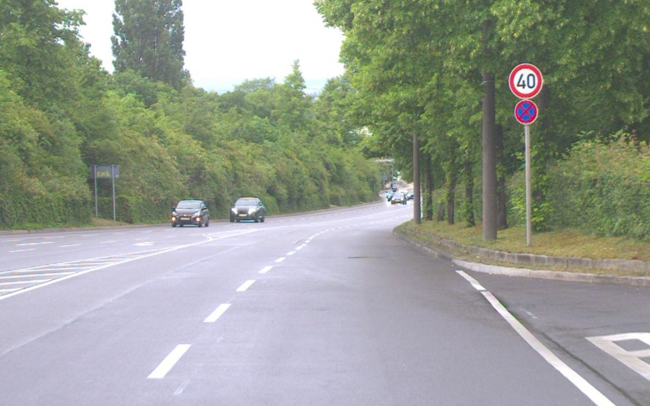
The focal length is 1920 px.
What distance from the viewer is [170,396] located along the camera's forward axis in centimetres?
1323

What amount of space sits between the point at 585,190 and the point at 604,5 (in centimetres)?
337

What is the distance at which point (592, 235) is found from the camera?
33.8 metres

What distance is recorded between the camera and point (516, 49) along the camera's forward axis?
3486cm

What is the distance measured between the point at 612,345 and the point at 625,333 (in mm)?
1088

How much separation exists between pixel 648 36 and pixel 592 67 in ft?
3.78

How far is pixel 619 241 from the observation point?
30947mm

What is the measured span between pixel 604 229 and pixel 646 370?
1781cm

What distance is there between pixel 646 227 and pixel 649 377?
1404cm

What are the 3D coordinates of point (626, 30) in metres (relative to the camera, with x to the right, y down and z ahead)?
(5.44, -3.10, 34.51)

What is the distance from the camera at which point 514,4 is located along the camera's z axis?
34383 mm

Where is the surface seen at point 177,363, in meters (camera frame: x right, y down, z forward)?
(-1.22, 1.32, 15.92)

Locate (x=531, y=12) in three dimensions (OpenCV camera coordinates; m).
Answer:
(3.63, -3.34, 33.77)

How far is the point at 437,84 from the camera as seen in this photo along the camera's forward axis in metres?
49.0

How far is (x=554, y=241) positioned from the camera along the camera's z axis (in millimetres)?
34254

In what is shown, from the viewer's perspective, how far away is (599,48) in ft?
113

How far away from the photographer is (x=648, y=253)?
27.4 m
